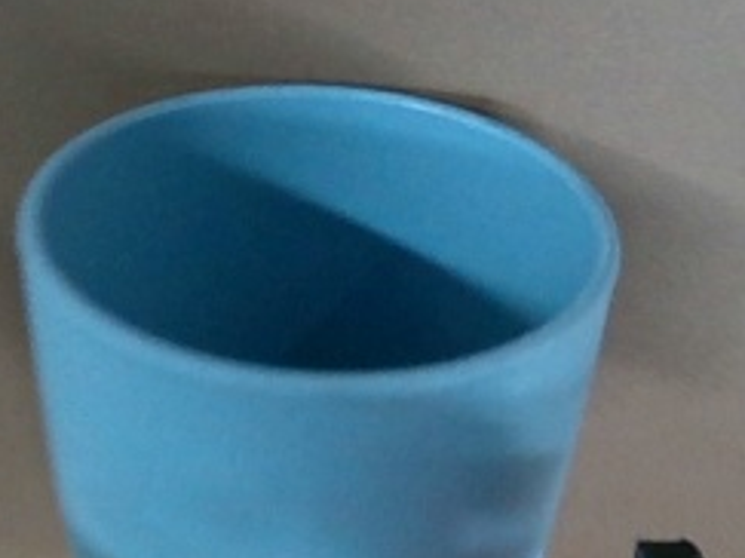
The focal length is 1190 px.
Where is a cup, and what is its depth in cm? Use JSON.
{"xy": [314, 298], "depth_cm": 19.6}
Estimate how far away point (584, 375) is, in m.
0.163
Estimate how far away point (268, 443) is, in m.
0.133
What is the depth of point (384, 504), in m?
0.139
